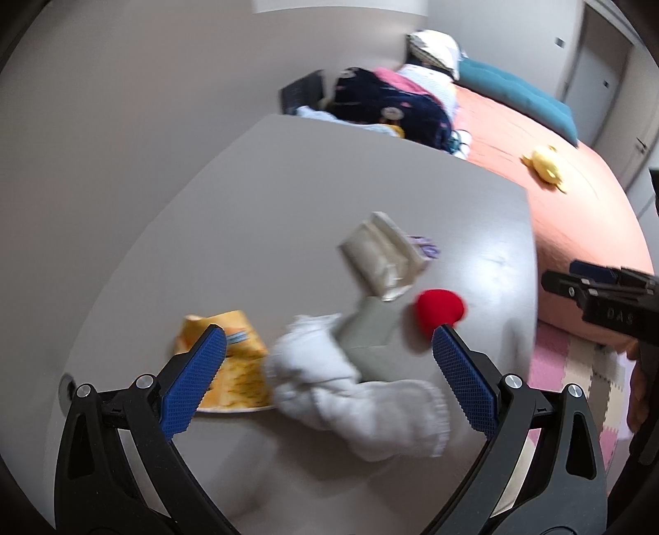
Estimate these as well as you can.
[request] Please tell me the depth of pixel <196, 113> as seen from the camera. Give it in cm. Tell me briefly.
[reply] Around 28.4 cm.
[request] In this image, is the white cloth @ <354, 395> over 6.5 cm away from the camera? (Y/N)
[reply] Y
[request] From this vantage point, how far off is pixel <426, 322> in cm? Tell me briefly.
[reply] Its depth is about 20.1 cm.
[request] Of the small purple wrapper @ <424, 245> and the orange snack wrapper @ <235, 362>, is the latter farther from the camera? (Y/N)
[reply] N
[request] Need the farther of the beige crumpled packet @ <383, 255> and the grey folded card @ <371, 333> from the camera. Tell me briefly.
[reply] The beige crumpled packet sits farther back.
